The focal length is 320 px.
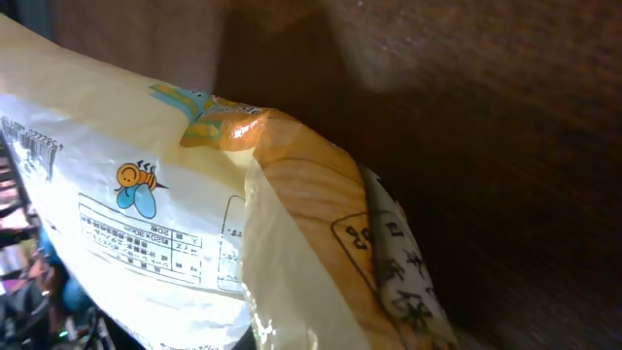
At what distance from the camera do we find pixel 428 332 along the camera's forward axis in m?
0.055

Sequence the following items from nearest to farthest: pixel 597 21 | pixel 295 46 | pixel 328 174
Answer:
pixel 597 21 < pixel 328 174 < pixel 295 46

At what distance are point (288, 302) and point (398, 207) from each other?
33mm

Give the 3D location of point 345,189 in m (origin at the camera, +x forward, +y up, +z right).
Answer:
(0.072, -0.003, 0.008)

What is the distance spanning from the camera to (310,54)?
0.095m

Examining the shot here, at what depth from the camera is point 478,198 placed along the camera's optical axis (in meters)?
0.070

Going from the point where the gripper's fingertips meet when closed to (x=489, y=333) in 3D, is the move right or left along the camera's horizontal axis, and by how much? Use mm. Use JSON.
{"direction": "right", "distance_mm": 43}

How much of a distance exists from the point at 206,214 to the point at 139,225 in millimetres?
21

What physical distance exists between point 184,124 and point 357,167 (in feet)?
0.167

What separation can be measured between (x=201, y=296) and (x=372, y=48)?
3.17 inches

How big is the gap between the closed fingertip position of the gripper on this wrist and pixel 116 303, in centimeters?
6.4

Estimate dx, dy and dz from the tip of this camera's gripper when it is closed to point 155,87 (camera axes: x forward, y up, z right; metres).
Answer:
(0.004, 0.062, -0.048)

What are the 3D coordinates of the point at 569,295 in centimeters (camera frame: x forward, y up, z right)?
(6.1, -2.4, 5.1)

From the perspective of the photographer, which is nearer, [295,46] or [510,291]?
[510,291]

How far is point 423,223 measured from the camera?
8.0 cm

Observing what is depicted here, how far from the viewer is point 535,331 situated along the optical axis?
0.067 metres

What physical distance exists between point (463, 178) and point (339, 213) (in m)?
0.030

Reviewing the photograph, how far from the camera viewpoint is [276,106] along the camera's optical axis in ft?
0.366

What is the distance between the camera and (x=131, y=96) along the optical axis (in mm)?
95

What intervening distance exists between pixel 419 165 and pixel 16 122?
0.118 m

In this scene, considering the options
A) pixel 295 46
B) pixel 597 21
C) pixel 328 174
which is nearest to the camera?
pixel 597 21

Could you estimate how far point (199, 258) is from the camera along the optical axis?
0.273 ft

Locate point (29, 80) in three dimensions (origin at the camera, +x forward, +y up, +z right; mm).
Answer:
(98, 29, -87)

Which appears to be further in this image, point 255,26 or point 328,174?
point 255,26

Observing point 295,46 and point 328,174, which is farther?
point 295,46

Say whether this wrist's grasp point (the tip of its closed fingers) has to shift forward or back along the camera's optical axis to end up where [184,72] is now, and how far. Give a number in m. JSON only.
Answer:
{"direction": "forward", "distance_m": 0.061}

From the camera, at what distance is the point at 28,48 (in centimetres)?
10.5
